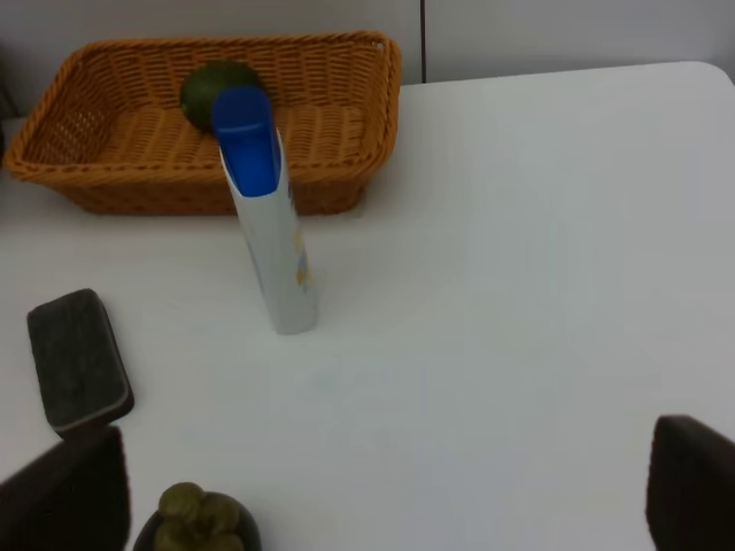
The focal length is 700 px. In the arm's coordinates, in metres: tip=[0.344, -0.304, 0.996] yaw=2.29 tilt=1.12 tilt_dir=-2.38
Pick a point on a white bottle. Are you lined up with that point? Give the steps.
White bottle: pixel (250, 148)
Spot straight below the gripper: below the image
Gap right in the image ~ -0.065 m
Gap up in the image ~ 0.230 m
Image right, in the arm's axes = (cos(yaw), sin(yaw)) = (cos(2.29), sin(2.29)) = (-0.659, 0.752)
Image up, in the arm's axes = (-sin(yaw), cos(yaw)) = (-0.752, -0.659)
Move = gap right * image right + gap up * image up = -0.065 * (-0.659, 0.752) + 0.230 * (-0.752, -0.659) = (-0.130, -0.200) m
New position = tip + move = (0.344, -0.304) + (-0.130, -0.200) = (0.214, -0.504) m
Distance to move = sqrt((-0.130)**2 + (-0.200)**2) = 0.239 m
Lined up (within 0.02 m)? 0.239 >= 0.02, so no
